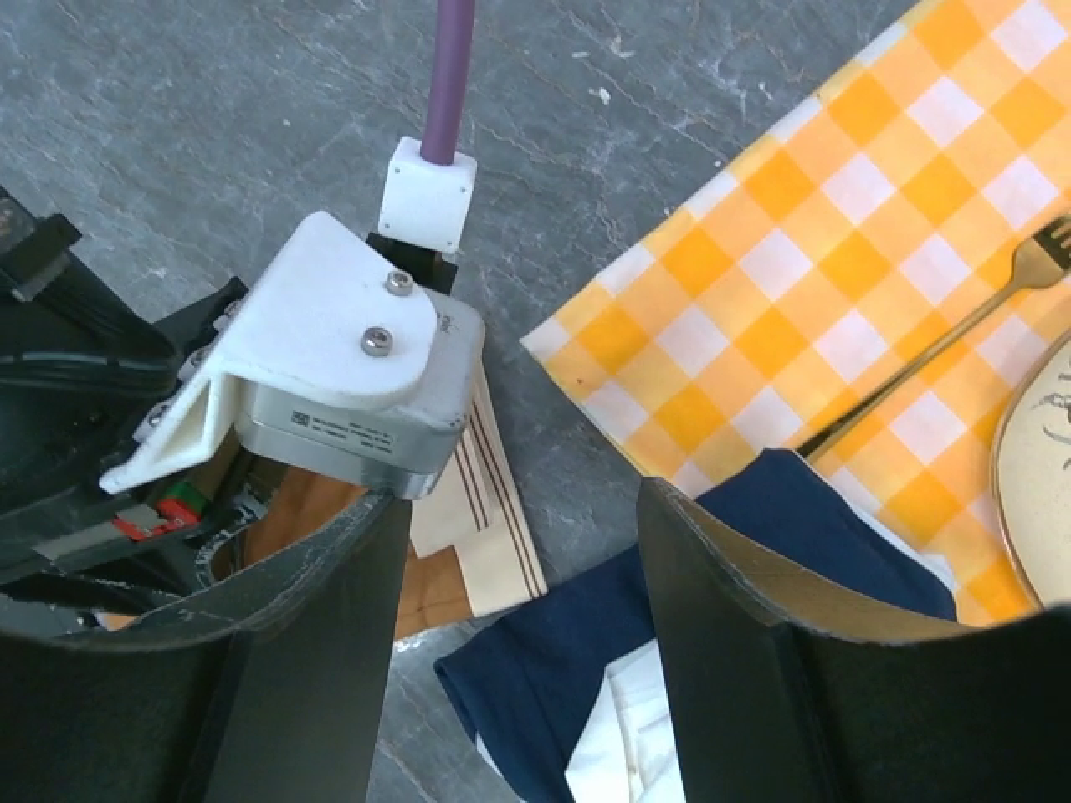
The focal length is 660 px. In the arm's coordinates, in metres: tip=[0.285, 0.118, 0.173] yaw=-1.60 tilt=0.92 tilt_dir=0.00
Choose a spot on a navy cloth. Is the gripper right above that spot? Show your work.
Navy cloth: at (522, 685)
Going straight down, the gripper lands at: (540, 466)
Error right in the image ≈ -0.009 m
Error up in the image ≈ -0.095 m
Image right, in the arm's axes = (cos(yaw), sin(yaw)) = (cos(-1.60), sin(-1.60)) = (-0.029, -1.000)
Image up, in the arm's axes = (-sin(yaw), cos(yaw)) = (1.000, -0.029)
Move = error right * image right + error up * image up = -0.009 * (-0.029, -1.000) + (-0.095) * (1.000, -0.029) = (-0.095, 0.012) m
New position = tip + move = (0.285, 0.118) + (-0.095, 0.012) = (0.190, 0.130) m
Distance to move = sqrt((-0.095)^2 + 0.012^2) = 0.096 m
Lined up (within 0.02 m)? 0.096 >= 0.02, so no
